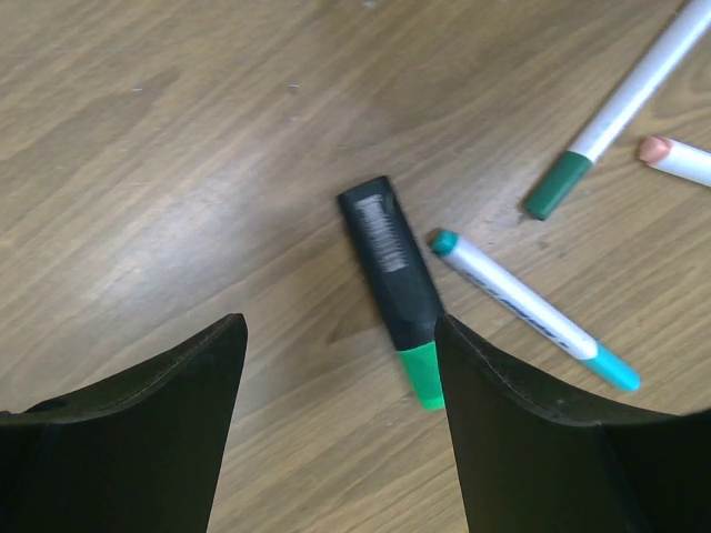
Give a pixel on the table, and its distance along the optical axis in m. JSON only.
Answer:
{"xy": [168, 133], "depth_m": 0.179}

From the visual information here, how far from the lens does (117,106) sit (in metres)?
0.17

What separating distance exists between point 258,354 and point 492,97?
0.15 meters

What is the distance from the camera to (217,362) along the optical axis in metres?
0.12

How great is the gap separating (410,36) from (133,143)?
123 mm

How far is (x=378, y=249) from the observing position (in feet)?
0.59

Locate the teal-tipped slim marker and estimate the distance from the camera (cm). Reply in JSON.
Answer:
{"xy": [533, 315], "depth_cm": 19.9}

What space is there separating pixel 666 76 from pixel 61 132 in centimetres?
25.1

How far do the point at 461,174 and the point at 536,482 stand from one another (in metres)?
0.14

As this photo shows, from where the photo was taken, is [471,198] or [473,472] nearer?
[473,472]

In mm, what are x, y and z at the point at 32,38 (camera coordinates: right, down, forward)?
(-127, -91, 168)

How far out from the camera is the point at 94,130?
0.580ft

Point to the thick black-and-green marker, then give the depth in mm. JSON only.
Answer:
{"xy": [391, 272], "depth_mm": 183}

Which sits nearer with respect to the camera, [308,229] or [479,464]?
[479,464]

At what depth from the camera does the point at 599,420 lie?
64 millimetres

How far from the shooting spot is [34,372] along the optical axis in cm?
19.5

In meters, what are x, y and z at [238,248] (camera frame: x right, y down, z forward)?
(-0.053, -0.010, 0.190)

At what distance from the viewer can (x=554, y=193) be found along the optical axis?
0.610ft

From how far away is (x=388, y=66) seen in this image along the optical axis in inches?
7.08

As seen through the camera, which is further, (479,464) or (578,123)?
(578,123)
